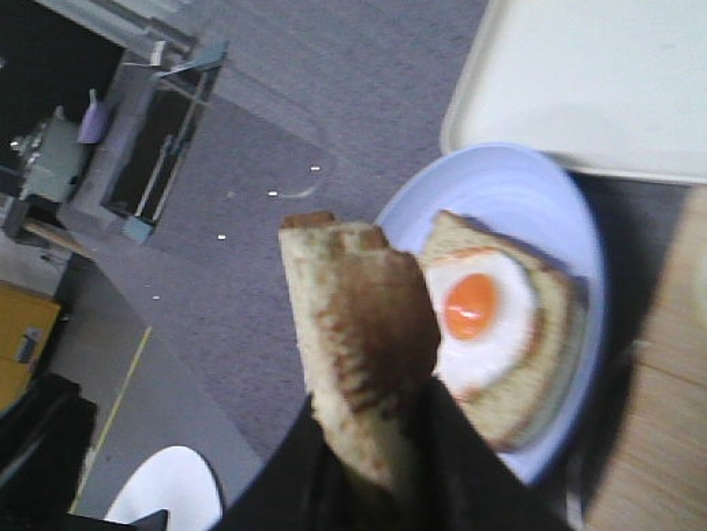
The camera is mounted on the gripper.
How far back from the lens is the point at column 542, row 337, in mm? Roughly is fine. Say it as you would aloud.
Three hundred twenty-six millimetres.

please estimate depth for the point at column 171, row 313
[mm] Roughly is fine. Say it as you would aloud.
Eight hundred thirty-three millimetres.

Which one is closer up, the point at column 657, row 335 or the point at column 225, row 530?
The point at column 225, row 530.

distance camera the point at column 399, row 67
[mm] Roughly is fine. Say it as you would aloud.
Five hundred ninety-one millimetres.

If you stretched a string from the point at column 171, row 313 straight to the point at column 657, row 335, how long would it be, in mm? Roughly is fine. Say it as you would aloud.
Six hundred forty-nine millimetres.

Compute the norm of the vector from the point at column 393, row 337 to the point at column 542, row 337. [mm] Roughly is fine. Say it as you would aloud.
Two hundred forty-seven millimetres.

